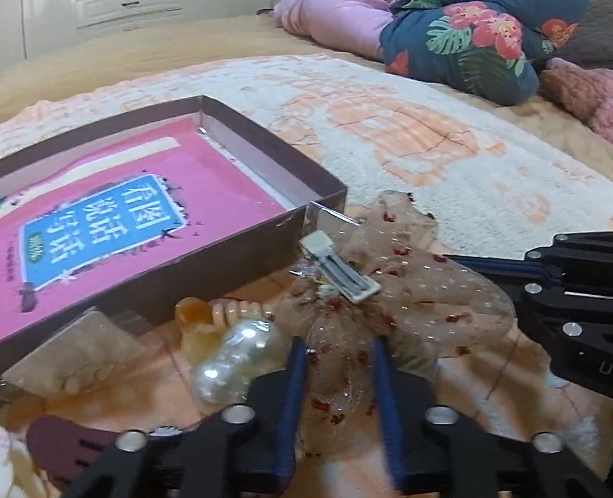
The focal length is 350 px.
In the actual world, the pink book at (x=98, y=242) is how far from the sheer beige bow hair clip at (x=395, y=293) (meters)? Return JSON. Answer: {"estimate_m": 0.191}
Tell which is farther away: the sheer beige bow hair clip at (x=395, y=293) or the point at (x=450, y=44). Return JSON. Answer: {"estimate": "point at (x=450, y=44)"}
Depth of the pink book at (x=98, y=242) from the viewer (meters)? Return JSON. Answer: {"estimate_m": 0.204}
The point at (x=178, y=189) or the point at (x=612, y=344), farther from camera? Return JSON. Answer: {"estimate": "point at (x=178, y=189)"}
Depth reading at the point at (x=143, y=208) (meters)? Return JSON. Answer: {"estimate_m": 0.235}
